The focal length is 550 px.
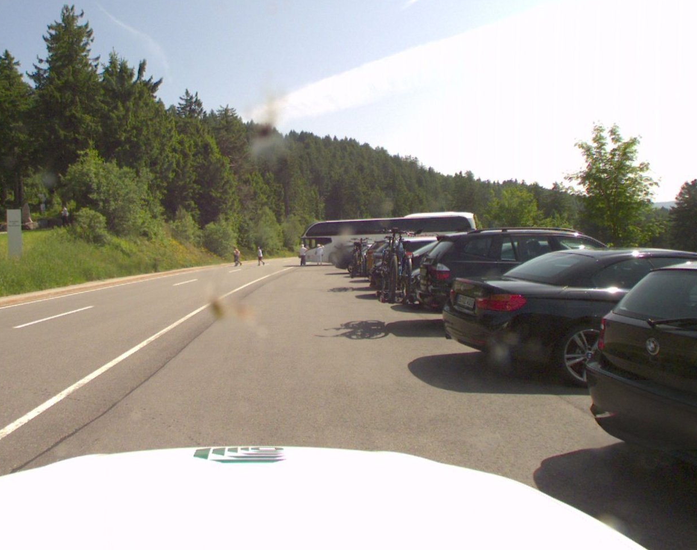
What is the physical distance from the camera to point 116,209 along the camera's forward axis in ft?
128

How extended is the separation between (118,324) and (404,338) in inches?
220

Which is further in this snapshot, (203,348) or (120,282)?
(120,282)

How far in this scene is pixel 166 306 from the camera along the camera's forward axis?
13.6 metres

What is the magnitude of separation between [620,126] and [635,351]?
1379 cm

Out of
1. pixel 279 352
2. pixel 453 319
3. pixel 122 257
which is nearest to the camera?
pixel 453 319

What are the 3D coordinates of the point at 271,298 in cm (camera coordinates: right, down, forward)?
(-226, 64, 1504)

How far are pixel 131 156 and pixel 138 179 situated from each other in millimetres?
7795

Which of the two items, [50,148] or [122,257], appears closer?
[122,257]

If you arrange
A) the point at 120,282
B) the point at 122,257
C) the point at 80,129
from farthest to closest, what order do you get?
1. the point at 80,129
2. the point at 122,257
3. the point at 120,282

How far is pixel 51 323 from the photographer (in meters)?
10.8

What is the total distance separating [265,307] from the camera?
13020mm

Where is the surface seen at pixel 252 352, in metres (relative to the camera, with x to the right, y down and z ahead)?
(-1.39, 1.05, 7.56)

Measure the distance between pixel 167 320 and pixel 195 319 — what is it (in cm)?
65

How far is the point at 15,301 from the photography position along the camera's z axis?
54.4 feet

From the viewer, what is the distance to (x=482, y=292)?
6.51 metres

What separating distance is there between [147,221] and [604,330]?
145ft

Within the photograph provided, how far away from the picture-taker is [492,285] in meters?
6.35

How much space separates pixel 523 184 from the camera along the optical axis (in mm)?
31815

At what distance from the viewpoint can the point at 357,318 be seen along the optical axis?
10755 millimetres

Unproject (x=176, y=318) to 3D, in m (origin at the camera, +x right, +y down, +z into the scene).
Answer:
(-3.71, 0.92, 11.21)

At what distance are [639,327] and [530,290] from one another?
2.52m

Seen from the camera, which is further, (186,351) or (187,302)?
(187,302)
